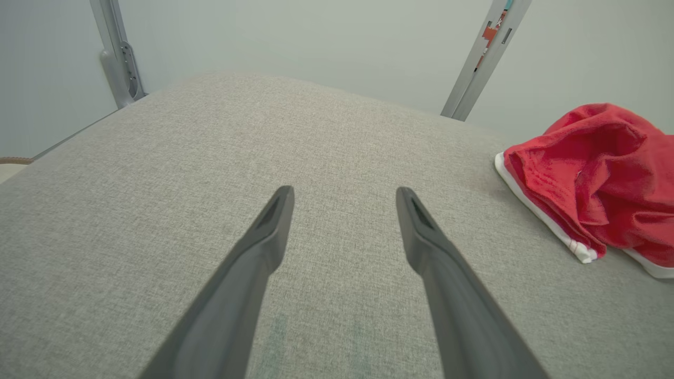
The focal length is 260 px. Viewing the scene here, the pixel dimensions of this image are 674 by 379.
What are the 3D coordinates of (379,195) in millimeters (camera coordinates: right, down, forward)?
(41, 13, 238)

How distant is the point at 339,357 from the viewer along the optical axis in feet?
0.481

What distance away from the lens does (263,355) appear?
0.142 meters

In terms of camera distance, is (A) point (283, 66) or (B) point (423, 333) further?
(A) point (283, 66)

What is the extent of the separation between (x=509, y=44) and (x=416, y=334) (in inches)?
28.03

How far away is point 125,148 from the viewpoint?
240 mm

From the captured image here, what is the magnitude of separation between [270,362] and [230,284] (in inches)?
4.14

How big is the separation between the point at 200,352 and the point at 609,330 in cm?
27.9

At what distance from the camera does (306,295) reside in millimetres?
166

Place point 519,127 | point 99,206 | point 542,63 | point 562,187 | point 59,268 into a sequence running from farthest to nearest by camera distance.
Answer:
point 519,127
point 542,63
point 562,187
point 99,206
point 59,268

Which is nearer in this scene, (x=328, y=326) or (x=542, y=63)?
(x=328, y=326)

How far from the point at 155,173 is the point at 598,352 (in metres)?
0.368

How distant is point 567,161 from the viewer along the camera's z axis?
239 millimetres

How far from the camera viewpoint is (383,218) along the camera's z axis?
219 mm

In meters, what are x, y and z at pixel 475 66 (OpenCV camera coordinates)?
(0.355, -0.293, 0.644)

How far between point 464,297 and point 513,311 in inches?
6.58

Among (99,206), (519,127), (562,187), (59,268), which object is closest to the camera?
(59,268)

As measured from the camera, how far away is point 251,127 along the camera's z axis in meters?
0.289

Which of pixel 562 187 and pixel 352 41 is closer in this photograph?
pixel 562 187

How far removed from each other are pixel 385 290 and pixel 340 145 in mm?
164

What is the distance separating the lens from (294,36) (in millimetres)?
673

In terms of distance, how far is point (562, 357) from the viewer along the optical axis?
16.3 cm

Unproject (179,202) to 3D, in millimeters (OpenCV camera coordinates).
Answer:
(-122, 17, 200)
